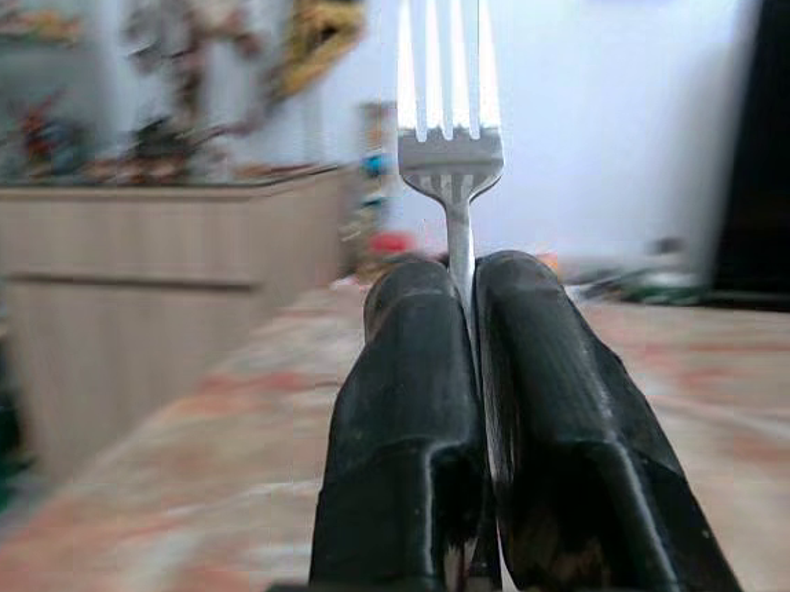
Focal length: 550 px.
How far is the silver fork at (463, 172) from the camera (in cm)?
11.1
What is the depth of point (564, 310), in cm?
7.5
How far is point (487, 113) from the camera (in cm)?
11.9
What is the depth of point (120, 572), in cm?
32.6
